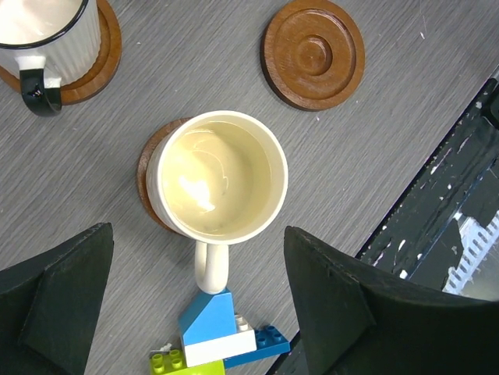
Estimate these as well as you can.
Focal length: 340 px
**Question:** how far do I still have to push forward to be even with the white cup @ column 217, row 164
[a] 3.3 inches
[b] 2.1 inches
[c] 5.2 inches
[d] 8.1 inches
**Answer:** c

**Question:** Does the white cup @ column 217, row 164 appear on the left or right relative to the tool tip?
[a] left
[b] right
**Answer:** b

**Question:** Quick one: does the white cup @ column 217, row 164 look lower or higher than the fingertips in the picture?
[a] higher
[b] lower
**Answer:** a

